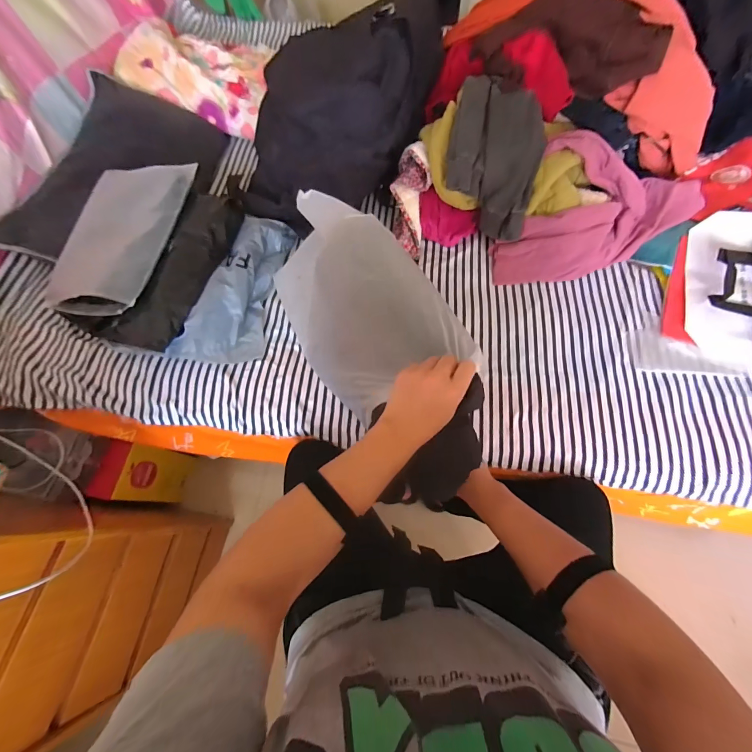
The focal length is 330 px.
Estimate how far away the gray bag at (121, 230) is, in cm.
76.5
